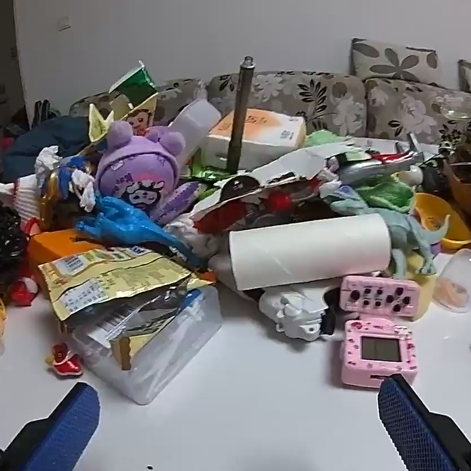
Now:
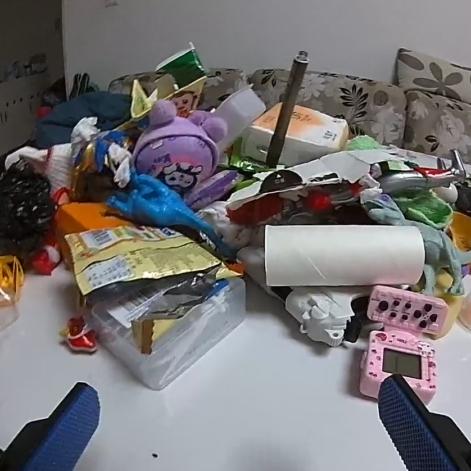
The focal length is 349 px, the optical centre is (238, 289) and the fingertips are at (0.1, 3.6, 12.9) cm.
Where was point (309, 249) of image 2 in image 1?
[275, 250]
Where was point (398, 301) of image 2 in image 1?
[369, 289]
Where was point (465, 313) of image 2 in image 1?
[440, 291]
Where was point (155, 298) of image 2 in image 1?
[131, 315]
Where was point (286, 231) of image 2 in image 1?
[250, 235]
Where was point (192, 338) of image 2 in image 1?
[172, 350]
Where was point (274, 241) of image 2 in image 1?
[240, 246]
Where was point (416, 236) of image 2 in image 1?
[379, 223]
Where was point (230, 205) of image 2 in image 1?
[193, 216]
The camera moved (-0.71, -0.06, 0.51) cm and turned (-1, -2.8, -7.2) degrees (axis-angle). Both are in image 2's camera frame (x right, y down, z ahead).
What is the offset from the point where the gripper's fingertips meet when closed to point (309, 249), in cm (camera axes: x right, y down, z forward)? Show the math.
In image 1: (275, 250)
Lens distortion: too large to triangulate
Depth: about 21.3 cm
Right of the camera = (x - centre x) * depth / focal length = (309 - 238) * 21.3 / 349 = 4.3 cm
Down from the camera = (y - centre y) * depth / focal length = (249 - 289) * 21.3 / 349 = -2.4 cm
Offset = (right, down, depth) - fingertips = (4.3, -2.4, 21.3) - (0.1, 3.6, 12.9) = (4.2, -6.0, 8.4) cm
Would closing now pinch that exact spot? no
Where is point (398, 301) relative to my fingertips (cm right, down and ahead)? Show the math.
In image 1: (369, 289)
Lens distortion: too large to triangulate
Depth: about 20.7 cm
Right of the camera: about 10.2 cm
Down from the camera: about 0.7 cm
Offset = (right, down, depth) - fingertips = (10.2, 0.7, 20.7) - (0.1, 3.6, 12.9) = (10.1, -2.9, 7.8) cm
Would closing now pinch that exact spot? no
